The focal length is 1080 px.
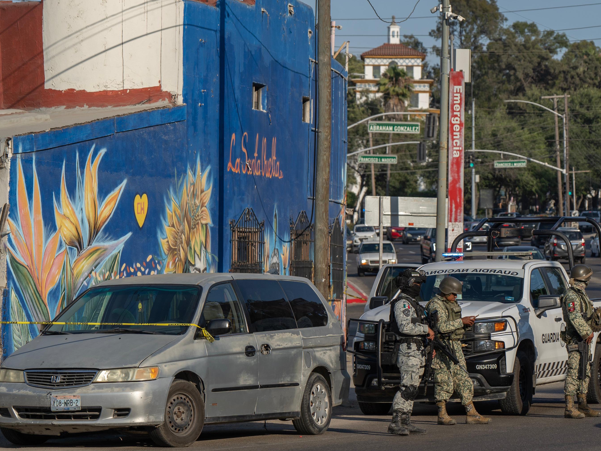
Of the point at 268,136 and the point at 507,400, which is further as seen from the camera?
the point at 268,136

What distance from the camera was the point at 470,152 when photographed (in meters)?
73.6

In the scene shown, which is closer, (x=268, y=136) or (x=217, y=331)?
(x=217, y=331)

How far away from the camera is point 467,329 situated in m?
12.4

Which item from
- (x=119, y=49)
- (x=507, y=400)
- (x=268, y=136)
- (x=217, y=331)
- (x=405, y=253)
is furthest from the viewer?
(x=405, y=253)

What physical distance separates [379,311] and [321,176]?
11.4 ft

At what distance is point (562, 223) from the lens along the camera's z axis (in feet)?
58.4

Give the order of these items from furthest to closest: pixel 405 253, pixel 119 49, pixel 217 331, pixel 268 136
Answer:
pixel 405 253, pixel 268 136, pixel 119 49, pixel 217 331

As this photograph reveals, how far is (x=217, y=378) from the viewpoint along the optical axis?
10.9 meters

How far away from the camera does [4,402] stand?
10422 millimetres

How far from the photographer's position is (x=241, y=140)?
21.1 metres

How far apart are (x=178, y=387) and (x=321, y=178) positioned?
668 centimetres

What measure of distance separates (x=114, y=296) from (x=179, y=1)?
9.00 metres

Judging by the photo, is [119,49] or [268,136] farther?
[268,136]

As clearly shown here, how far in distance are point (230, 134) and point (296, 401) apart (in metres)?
9.55

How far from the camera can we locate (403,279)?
11819 mm

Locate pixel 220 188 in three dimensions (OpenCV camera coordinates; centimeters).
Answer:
(-148, -69, 2021)

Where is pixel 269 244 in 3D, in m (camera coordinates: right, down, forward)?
(-0.65, 0.41, 23.10)

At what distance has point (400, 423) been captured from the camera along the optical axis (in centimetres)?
1168

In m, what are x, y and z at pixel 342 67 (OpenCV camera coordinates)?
(1.20, -4.48, 30.66)

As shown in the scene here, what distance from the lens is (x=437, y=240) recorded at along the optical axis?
25441mm

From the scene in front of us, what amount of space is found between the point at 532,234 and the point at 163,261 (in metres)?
6.16

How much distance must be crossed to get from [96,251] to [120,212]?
907mm
